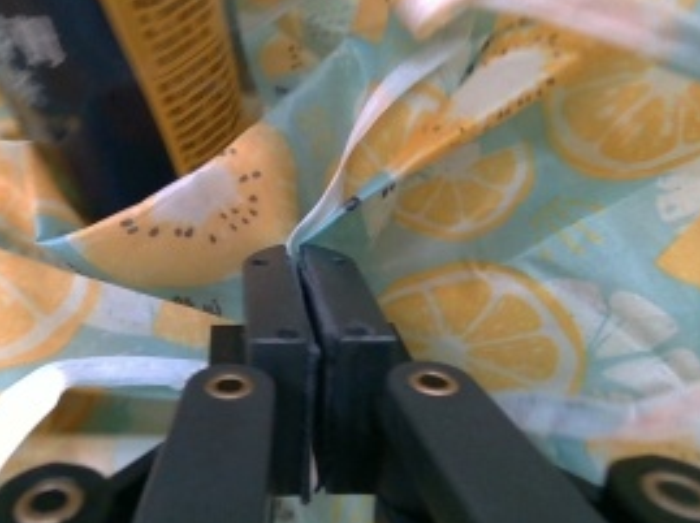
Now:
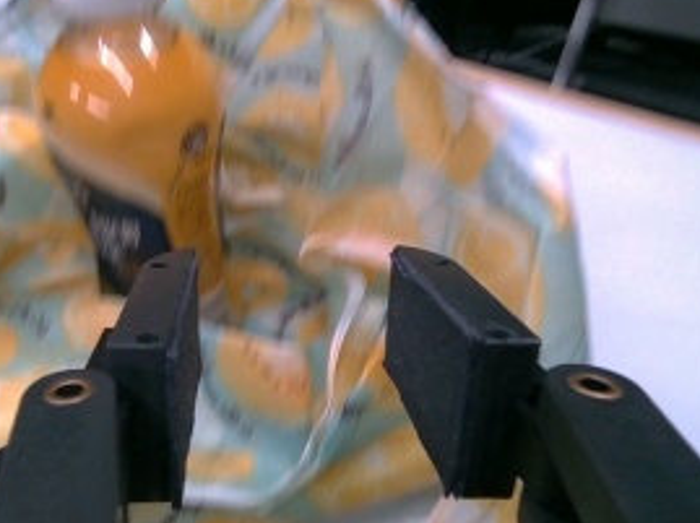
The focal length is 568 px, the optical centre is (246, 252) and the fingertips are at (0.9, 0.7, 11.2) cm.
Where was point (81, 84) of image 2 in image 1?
out of view
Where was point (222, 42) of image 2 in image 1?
out of view
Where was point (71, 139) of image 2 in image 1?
out of view
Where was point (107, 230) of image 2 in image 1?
[2, 42]
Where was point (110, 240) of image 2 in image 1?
[8, 58]
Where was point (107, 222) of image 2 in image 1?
[1, 28]
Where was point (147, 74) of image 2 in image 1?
out of view
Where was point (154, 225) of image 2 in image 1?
[82, 4]
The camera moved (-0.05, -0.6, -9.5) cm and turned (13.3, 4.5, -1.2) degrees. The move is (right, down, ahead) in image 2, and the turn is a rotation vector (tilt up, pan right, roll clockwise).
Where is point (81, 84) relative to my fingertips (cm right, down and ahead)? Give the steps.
Same point in image 1: out of view, so can't triangulate
Estimated depth ≈ 15.7 cm
Right of the camera = (x − centre x) × depth ÷ focal length = (81 − 246) × 15.7 ÷ 568 = -4.6 cm
Down from the camera = (y − centre y) × depth ÷ focal length = (84 − 252) × 15.7 ÷ 568 = -4.6 cm
Offset = (right, down, depth) − fingertips = (-4.6, -4.6, 15.7) − (0.9, 0.7, 11.2) = (-5.5, -5.3, 4.5) cm
Would closing now pinch that exact spot? no
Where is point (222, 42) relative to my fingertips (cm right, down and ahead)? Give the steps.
Same point in image 1: out of view, so can't triangulate
Estimated depth ≈ 24.1 cm
Right of the camera = (x − centre x) × depth ÷ focal length = (222 − 246) × 24.1 ÷ 568 = -1.0 cm
Down from the camera = (y − centre y) × depth ÷ focal length = (42 − 252) × 24.1 ÷ 568 = -8.9 cm
Offset = (right, down, depth) − fingertips = (-1.0, -8.9, 24.1) − (0.9, 0.7, 11.2) = (-1.9, -9.6, 12.9) cm
Would closing now pinch that exact spot? no
